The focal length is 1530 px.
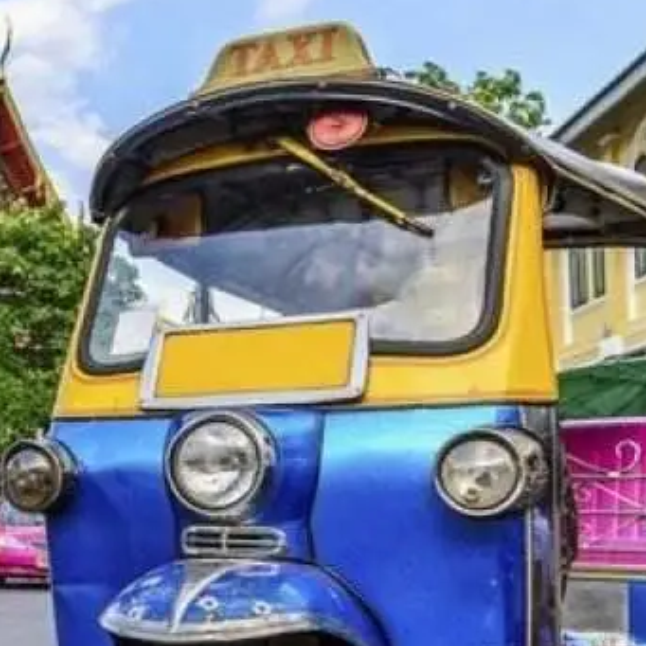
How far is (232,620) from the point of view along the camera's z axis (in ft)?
10.7

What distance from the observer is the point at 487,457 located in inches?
135

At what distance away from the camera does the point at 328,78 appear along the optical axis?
3.92 meters

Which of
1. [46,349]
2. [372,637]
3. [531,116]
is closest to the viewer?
[372,637]

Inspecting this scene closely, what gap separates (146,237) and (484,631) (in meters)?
1.53

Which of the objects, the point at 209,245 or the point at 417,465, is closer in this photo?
the point at 417,465

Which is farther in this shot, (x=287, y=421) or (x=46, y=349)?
(x=46, y=349)

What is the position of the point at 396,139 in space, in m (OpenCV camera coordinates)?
(0.19, -0.47, 3.97)

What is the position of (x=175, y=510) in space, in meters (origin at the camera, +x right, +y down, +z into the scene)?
(-0.37, 0.46, 3.76)

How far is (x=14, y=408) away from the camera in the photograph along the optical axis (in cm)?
3458

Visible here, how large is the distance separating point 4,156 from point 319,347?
131ft

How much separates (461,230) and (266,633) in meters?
1.20

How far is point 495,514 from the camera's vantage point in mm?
3403

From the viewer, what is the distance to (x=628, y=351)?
23.8 meters

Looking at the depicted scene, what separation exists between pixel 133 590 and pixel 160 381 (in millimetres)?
644

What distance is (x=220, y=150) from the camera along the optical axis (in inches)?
163

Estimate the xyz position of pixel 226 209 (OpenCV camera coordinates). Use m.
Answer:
(-0.27, -0.31, 4.24)

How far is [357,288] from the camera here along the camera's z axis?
3937mm

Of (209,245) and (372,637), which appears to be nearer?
(372,637)

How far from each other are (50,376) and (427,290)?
3261cm

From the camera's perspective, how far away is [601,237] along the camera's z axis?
17.8 feet

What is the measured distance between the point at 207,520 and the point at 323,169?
3.17ft

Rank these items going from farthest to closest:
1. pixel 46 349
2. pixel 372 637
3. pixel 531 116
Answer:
pixel 46 349, pixel 531 116, pixel 372 637
